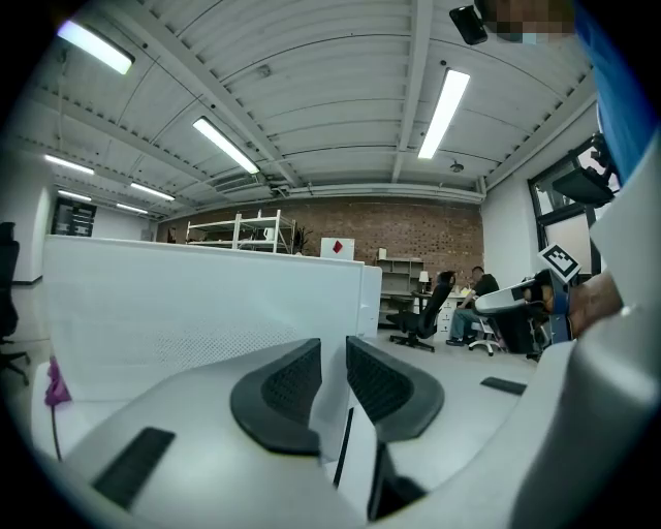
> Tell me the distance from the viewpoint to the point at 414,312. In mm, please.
Depth: 2465 millimetres.
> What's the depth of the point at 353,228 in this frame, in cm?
About 296.3 centimetres.
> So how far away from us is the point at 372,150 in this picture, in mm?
It's roughly 2010 millimetres from the lens.
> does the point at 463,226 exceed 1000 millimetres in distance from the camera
yes
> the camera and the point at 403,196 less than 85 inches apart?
no
